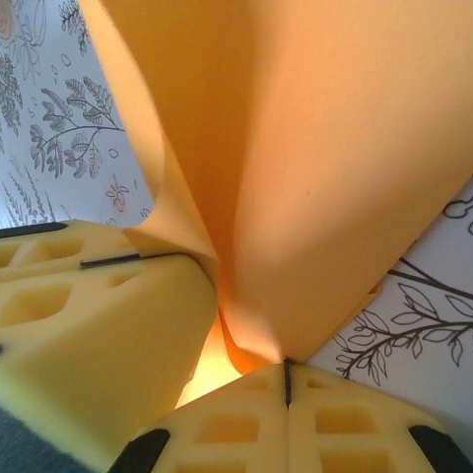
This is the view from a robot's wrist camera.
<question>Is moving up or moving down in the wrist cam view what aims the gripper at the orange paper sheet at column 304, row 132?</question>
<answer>up</answer>
